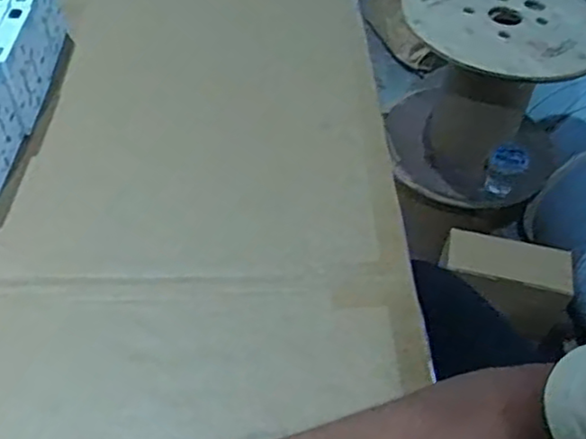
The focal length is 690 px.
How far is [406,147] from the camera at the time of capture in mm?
1236

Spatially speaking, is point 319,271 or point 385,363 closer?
point 385,363

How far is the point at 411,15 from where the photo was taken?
113.1 cm

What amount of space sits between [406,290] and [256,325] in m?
0.123

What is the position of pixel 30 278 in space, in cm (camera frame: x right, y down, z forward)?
(-20.5, 4.6, 53.8)

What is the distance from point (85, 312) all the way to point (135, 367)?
0.197 feet

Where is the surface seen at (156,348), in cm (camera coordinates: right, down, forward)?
(-10.1, 9.5, 50.9)

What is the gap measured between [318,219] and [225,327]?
0.432ft

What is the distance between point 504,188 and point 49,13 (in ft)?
2.754

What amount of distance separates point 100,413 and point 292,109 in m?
0.357

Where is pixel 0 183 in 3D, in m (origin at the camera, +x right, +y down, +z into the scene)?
(-0.253, -0.031, 0.596)

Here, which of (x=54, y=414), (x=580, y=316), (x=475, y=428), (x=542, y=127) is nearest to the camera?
(x=475, y=428)

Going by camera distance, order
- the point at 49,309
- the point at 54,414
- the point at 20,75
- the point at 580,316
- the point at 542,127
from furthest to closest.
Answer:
the point at 542,127 > the point at 580,316 > the point at 20,75 > the point at 49,309 > the point at 54,414

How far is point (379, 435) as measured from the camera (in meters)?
0.379

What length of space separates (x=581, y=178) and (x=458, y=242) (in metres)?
0.271

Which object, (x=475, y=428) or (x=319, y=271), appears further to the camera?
(x=319, y=271)

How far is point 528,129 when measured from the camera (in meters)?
1.406

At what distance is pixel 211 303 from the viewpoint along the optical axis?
21.16 inches

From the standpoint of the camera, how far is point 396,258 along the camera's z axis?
1.886ft

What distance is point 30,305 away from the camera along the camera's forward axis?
1.692ft

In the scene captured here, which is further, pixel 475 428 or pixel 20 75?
pixel 20 75

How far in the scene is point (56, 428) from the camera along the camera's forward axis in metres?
0.460

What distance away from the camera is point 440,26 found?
1.093m
